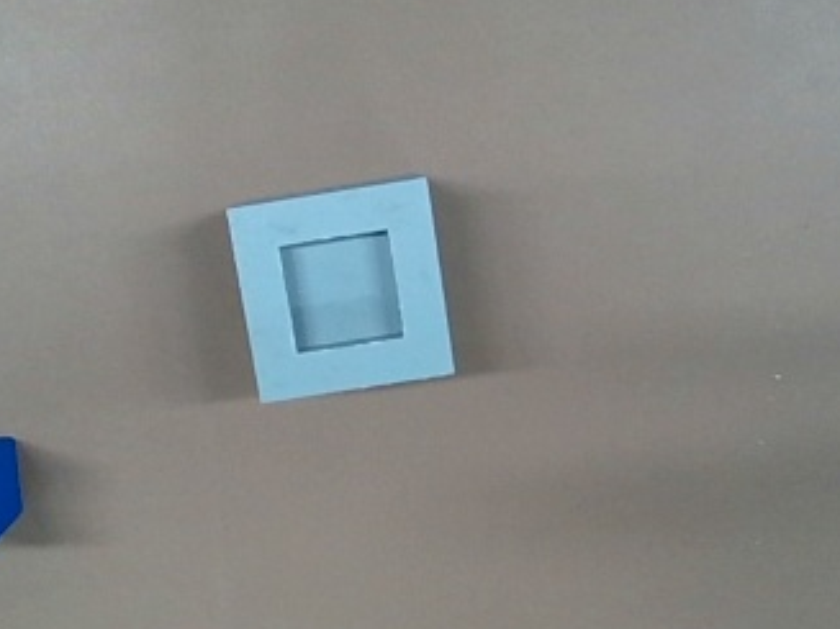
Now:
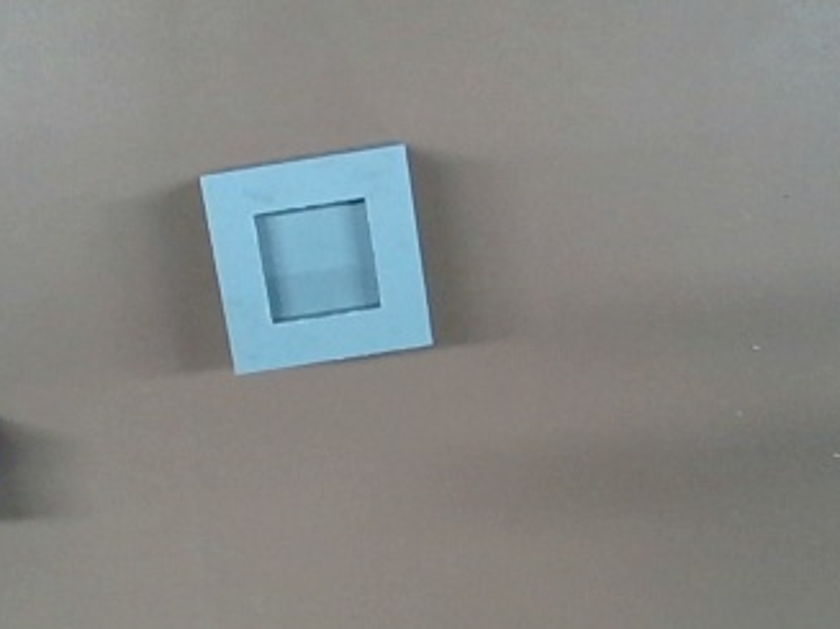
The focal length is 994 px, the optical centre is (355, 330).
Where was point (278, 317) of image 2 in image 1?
[303, 346]
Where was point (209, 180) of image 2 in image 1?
[235, 213]
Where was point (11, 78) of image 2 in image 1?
[44, 114]
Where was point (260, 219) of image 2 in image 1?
[285, 251]
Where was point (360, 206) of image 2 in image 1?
[383, 238]
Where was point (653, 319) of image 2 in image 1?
[674, 348]
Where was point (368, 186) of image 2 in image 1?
[391, 218]
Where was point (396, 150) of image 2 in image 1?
[418, 183]
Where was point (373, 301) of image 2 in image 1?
[396, 331]
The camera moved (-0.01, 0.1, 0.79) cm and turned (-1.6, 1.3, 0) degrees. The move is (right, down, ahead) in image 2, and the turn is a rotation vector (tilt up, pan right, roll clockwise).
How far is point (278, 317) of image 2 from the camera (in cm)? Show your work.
Same point in image 1: (303, 346)
Lens distortion: small
Corrected for the turn = (303, 346) rotated by (1.6, -1.3, 0) degrees = (280, 318)
Shift in x = 280 - 278 = 2 px, too small to triangulate
Estimated depth: about 46.0 cm
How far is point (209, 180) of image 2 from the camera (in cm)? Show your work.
Same point in image 1: (235, 213)
Lens distortion: small
Corrected for the turn = (235, 213) rotated by (1.6, -1.3, 0) degrees = (212, 184)
Shift in y = 184 - 180 = 4 px, too small to triangulate
Estimated depth: about 43.6 cm
